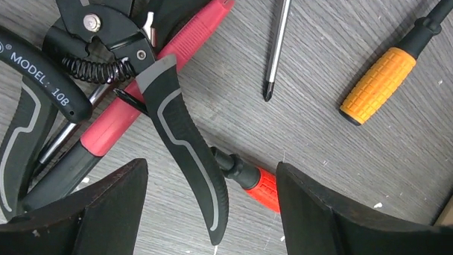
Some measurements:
Q1. To move the yellow-black screwdriver @ (387, 74) toward the middle of the image, do I slide it left or right?
A1. Left.

Q2. Panning a tight window horizontally from the yellow-black screwdriver @ (387, 74) toward the thin screwdriver @ (271, 72): is that a pan to the left or right?
A2. Left.

